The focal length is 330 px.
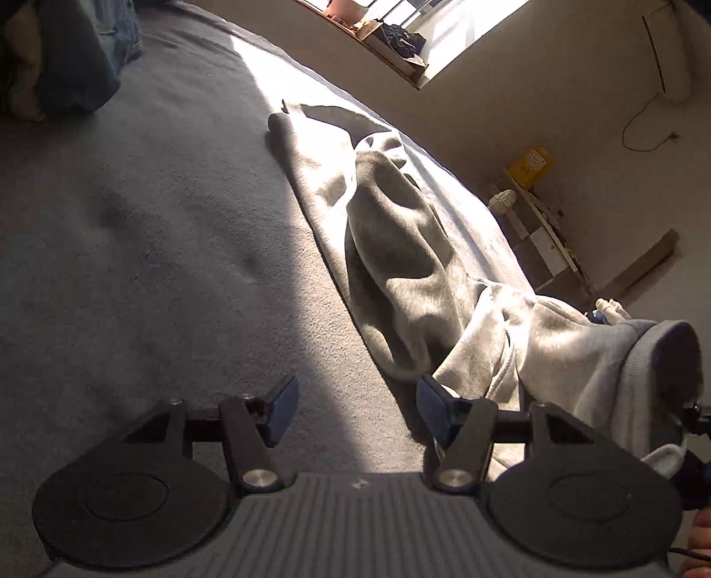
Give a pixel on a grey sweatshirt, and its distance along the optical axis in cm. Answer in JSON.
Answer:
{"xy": [391, 249], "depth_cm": 25.1}

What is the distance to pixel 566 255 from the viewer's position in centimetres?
142.6

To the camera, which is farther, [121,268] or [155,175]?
[155,175]

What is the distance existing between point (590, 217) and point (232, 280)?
7.200 ft

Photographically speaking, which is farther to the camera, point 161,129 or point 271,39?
point 271,39

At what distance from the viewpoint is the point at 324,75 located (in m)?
1.33

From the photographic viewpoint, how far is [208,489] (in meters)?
0.05

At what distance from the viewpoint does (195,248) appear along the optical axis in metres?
0.19

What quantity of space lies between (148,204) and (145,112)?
0.14 m

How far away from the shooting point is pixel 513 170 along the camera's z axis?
1.74m

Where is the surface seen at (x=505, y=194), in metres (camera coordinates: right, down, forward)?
(0.625, -0.457, 1.271)

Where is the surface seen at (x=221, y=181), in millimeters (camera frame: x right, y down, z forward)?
(-114, -97, 240)

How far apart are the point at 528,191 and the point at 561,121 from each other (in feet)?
1.80

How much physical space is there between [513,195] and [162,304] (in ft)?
4.70

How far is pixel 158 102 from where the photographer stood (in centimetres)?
24.2

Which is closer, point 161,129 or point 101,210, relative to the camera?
point 101,210

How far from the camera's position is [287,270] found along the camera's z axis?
0.23 m

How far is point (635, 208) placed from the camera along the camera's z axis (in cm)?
143.5

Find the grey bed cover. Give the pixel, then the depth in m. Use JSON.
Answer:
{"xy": [147, 231], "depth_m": 0.166}
